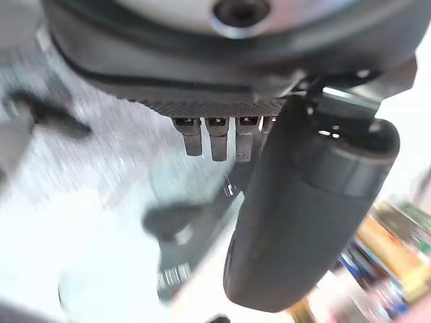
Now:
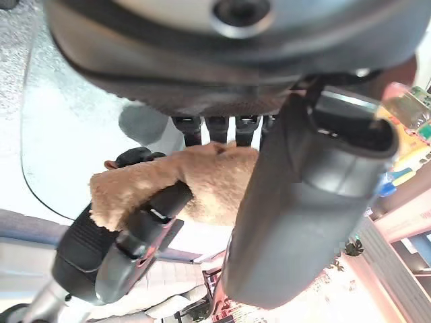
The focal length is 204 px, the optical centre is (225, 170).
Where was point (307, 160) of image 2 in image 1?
on the gripper
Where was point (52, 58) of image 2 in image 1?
[123, 202]
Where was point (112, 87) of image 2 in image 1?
on the gripper
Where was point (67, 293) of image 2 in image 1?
out of view
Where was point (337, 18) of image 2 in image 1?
on the gripper
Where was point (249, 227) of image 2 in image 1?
on the gripper
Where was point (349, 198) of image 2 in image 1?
on the gripper
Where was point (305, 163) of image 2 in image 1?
on the gripper
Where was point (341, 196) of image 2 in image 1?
on the gripper
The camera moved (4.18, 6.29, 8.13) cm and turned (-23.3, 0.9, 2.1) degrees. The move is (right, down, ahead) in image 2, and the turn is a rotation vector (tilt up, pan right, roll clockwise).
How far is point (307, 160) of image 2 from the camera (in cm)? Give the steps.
Match in image 1: it moves with the camera, so can't triangulate
Depth by eye ≈ 5.3 cm
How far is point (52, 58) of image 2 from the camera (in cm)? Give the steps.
Match in image 1: (123, 202)
Lens distortion: small
With the camera's turn undone = (123, 202) rotated by (23.3, -0.9, -2.1) degrees = (117, 122)
Shift in x = 117 - 52 = 65 px
Pixels from centre = 117 - 225 = -108 px
Depth = (focal length · move right - pixels from centre · move ahead) / shift = (204 · 4.18 - (-108) · 8.13) / 65 = (852.72 - (-878.04)) / 65 = 1730.76 / 65 = 26.6 cm
